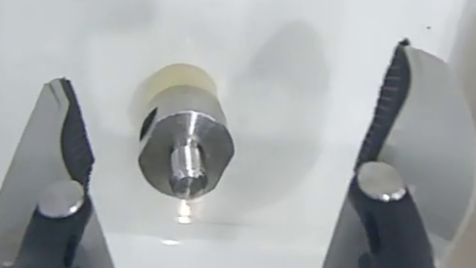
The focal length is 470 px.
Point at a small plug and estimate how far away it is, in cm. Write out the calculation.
Position in the image: (181, 150)
Edges: (139, 148), (225, 119)
Span in pixels = sqrt((225 - 139)^2 + (148 - 119)^2) = 91 px
Real span ≈ 2.3 cm
Depth = focal length * real span / span in pixels = 470 * 2.3 / 91 = 11.9 cm
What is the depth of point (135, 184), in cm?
17.3
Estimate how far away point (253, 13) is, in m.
0.160
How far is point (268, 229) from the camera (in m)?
0.187
